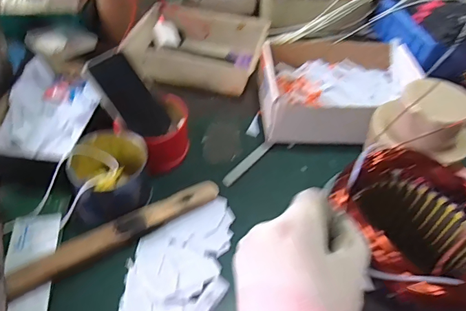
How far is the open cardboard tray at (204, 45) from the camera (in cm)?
73.9
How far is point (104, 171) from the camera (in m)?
0.482
